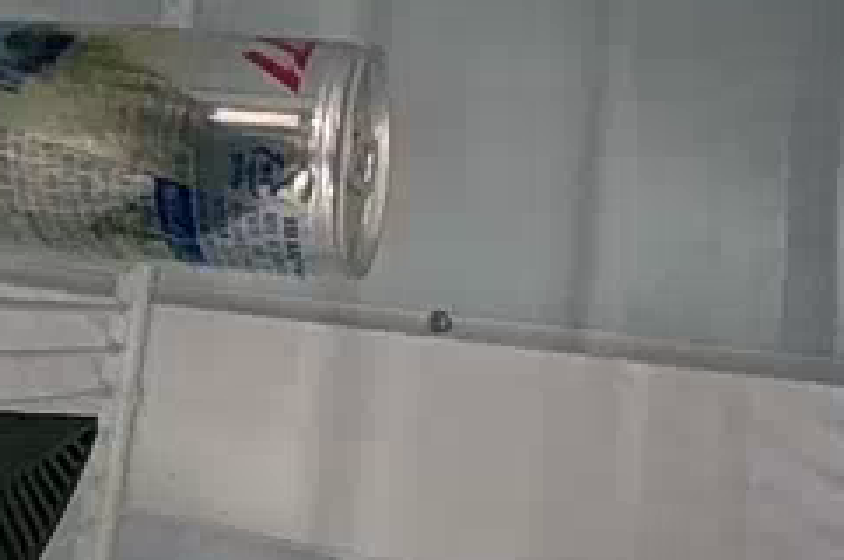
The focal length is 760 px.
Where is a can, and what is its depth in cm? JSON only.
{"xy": [71, 152], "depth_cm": 15.1}
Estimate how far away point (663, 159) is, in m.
0.293
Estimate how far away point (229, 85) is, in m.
0.150
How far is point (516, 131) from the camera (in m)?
0.309
